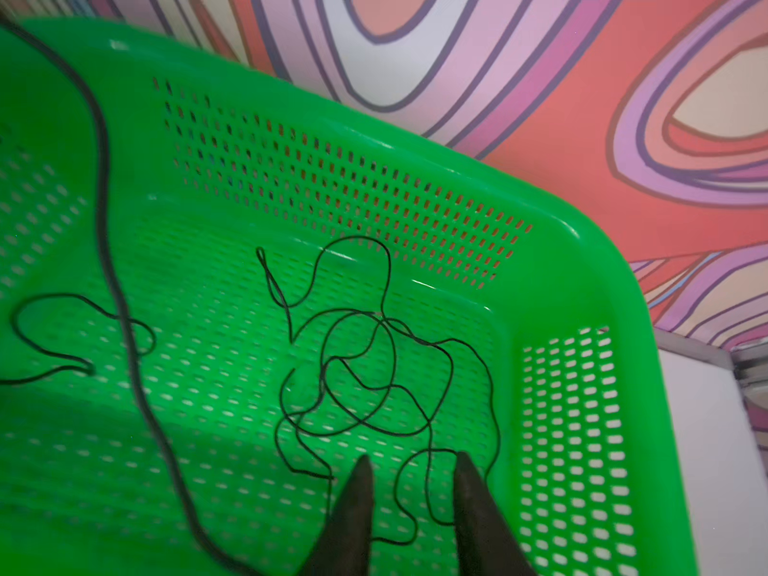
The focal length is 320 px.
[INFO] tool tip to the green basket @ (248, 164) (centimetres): 20
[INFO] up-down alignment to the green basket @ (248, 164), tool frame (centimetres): 6 up
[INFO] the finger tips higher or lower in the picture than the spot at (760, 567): higher
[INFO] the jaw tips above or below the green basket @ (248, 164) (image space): below
